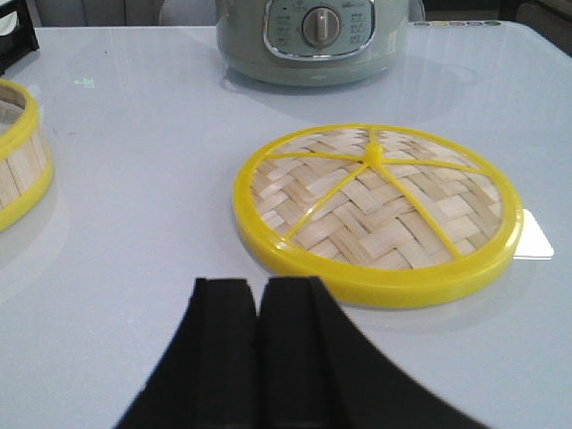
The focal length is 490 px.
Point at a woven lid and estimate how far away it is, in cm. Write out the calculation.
Location: (393, 213)
Edge pixels: (234, 197), (520, 233)
Size in pixels = sqrt((520 - 234)^2 + (233 - 197)^2) = 288 px
True size: about 20.4 cm
Depth = focal length * true size / size in pixels = 490 * 20.4 / 288 = 34.7 cm
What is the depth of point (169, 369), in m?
0.083
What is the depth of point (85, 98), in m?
0.604
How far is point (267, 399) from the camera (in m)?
0.078
